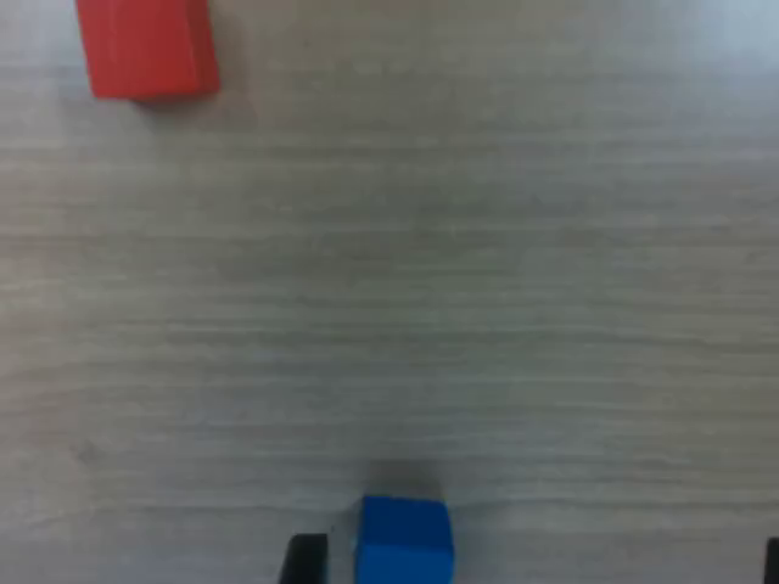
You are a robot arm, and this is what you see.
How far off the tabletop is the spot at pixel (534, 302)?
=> 0.0 centimetres
